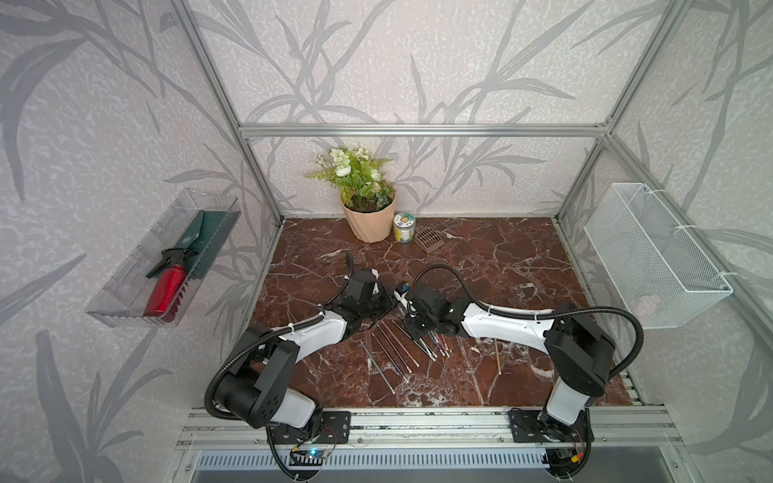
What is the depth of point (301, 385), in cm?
82.2
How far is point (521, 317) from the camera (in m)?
0.534
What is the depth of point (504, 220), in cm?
122.3
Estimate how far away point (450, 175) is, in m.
1.129
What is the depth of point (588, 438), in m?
0.729
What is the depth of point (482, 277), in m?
1.048
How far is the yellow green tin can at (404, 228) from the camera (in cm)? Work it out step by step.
True span ≈ 11.4 cm
Endpoints: (404, 213), (404, 243)
Span in pixels = 243 - 213 = 30 px
Focal length ≈ 300 px
Distance = focal length × true span / span in pixels = 300 × 11.4 / 30 = 114.0 cm
